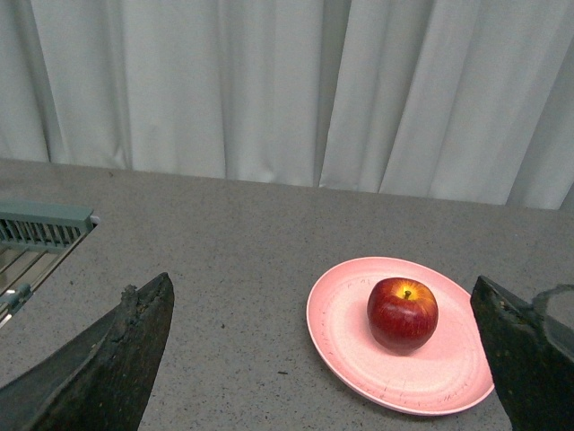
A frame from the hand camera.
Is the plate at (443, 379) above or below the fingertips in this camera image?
below
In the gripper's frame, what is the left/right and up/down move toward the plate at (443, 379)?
16.4 cm to the right, 28.2 cm down
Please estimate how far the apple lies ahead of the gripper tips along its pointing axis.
21.0 cm
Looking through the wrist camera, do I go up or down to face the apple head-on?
down
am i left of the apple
yep
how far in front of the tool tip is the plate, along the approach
17.4 cm
